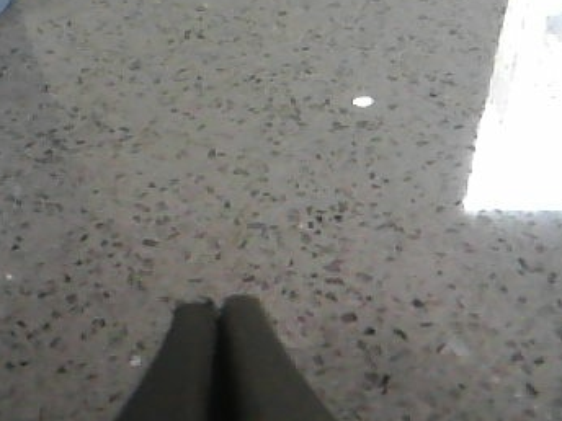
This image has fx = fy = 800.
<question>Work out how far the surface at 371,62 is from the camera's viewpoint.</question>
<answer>Relative to the camera, the surface at 371,62 sits at a depth of 24.0 centimetres.</answer>
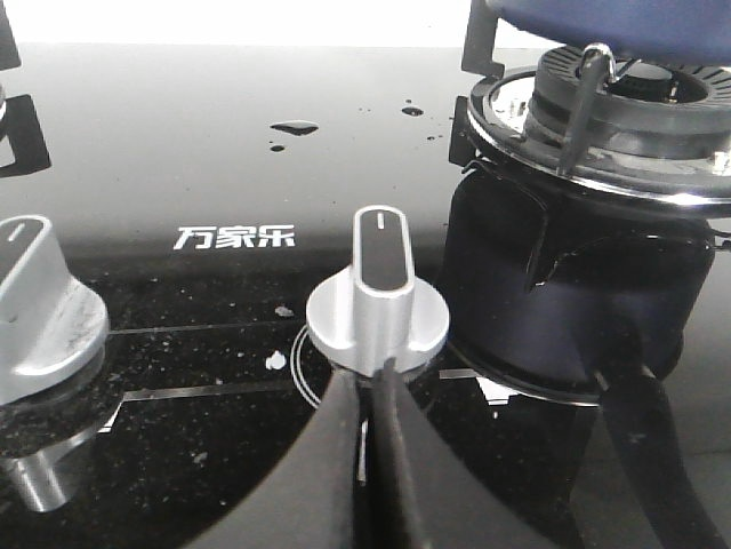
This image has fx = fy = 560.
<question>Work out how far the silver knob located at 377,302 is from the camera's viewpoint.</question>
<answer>Relative to the camera, the silver knob located at 377,302 sits at a depth of 13.9 centimetres.</answer>
